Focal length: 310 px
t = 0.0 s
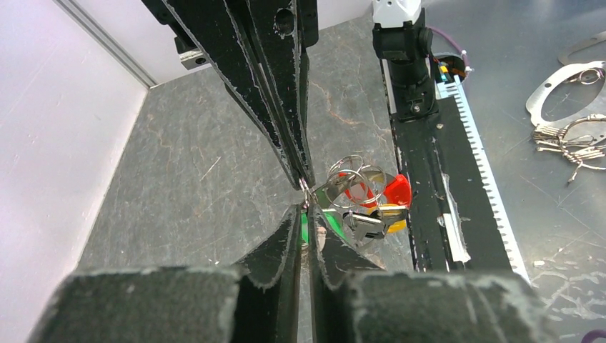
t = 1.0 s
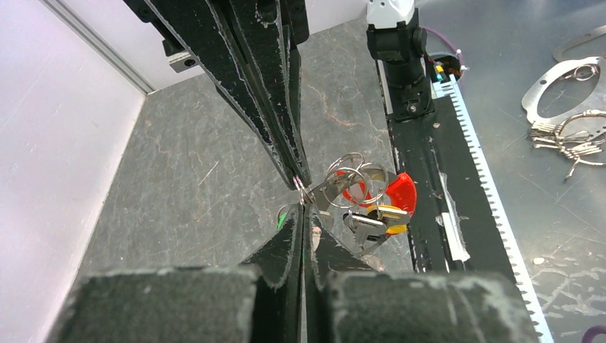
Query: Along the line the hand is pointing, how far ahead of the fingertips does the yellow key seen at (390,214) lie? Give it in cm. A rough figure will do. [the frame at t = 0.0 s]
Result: 2cm
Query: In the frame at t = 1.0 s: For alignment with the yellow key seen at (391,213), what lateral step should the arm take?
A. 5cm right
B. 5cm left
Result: A
